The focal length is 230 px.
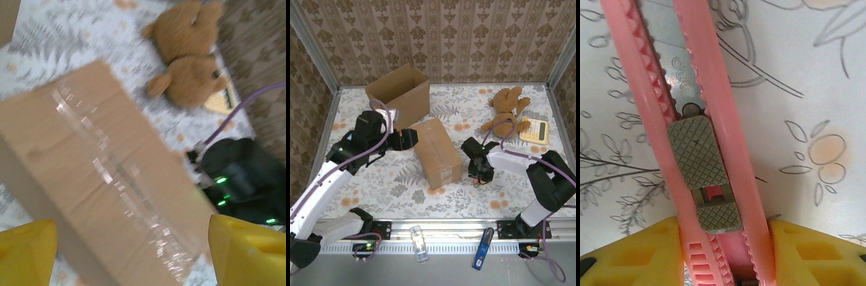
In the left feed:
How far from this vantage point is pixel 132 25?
1.868 ft

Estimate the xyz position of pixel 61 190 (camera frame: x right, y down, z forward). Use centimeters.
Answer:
(-6.8, 3.9, 18.7)

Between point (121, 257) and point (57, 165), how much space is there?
3.76 inches

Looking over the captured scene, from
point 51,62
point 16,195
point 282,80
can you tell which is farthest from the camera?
point 282,80

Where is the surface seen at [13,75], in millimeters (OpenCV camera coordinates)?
(-210, -109, 359)

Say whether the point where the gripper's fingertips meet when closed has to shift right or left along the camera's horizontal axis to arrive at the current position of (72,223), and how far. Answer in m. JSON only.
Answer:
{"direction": "left", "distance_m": 0.052}

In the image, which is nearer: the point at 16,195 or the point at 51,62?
the point at 16,195

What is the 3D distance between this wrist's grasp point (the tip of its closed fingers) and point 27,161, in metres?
0.12

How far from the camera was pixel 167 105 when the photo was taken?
54.5 centimetres

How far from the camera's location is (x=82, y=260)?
0.23 metres

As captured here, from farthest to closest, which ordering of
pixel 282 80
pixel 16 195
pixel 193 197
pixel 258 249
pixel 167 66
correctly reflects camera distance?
pixel 282 80 → pixel 167 66 → pixel 16 195 → pixel 193 197 → pixel 258 249

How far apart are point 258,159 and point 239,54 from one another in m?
0.64

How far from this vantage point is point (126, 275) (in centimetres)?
19.5

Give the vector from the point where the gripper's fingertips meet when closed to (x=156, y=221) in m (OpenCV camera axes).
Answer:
(0.018, 0.042, 0.133)

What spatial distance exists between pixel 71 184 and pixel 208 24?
0.48 m

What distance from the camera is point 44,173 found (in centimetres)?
18.4

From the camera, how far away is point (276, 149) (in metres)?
0.74

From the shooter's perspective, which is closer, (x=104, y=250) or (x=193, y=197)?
(x=104, y=250)

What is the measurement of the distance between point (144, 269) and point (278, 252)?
0.519ft

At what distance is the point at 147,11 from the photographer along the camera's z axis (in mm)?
625

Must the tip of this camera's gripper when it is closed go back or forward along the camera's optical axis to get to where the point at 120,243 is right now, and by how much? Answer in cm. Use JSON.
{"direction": "forward", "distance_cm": 10.7}

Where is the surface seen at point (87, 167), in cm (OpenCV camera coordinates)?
(-5.0, 2.2, 20.6)

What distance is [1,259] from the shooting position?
2.36 inches

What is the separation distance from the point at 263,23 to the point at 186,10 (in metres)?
0.34

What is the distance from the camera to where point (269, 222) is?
28.1cm

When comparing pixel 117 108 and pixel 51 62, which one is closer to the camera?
pixel 117 108

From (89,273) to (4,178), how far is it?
0.513 feet
